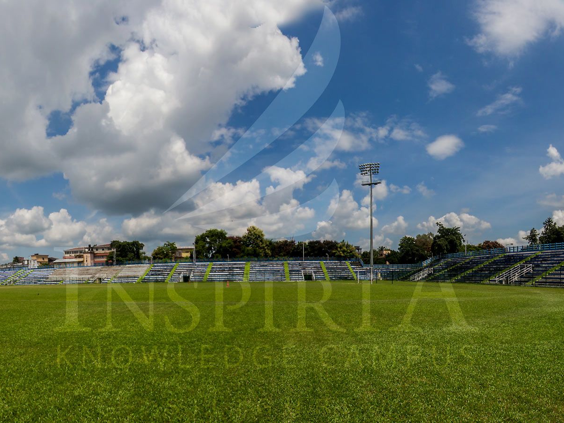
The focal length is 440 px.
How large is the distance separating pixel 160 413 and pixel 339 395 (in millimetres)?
2431

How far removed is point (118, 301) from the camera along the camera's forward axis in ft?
76.8

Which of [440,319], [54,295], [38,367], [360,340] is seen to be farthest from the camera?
[54,295]

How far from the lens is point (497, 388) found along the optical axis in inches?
255

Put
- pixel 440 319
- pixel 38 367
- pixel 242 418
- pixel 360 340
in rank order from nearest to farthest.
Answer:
pixel 242 418 < pixel 38 367 < pixel 360 340 < pixel 440 319

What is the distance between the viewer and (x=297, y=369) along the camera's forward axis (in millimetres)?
7666

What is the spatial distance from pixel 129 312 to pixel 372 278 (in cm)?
3330

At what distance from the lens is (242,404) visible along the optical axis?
232 inches

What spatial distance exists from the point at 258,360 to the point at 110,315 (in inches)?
400

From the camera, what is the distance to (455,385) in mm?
6633

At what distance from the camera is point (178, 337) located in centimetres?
1102

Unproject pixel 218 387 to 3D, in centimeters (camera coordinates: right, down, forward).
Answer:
(-97, 265, 665)

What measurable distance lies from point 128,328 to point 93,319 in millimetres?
3091

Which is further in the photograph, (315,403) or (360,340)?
(360,340)

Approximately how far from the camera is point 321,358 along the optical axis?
8.49 meters

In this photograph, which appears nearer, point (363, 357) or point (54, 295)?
point (363, 357)

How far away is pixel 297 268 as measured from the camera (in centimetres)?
6513

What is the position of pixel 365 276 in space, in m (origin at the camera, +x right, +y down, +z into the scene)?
(11.28, 8.81, 60.73)

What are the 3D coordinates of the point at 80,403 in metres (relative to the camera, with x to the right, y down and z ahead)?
(-2.80, 2.66, 6.02)

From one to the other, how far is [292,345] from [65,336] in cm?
617

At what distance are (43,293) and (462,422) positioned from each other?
36.9m

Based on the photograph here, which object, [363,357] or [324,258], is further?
[324,258]

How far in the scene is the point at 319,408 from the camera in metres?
5.78
